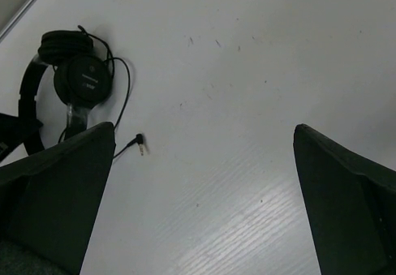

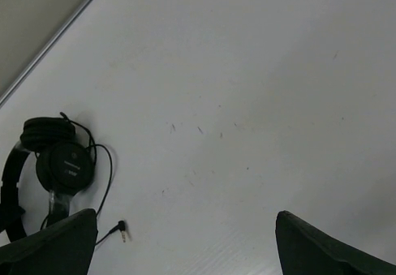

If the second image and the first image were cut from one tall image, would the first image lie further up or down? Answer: down
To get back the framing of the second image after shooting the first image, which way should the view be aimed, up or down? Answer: up
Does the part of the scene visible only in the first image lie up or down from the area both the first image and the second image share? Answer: down
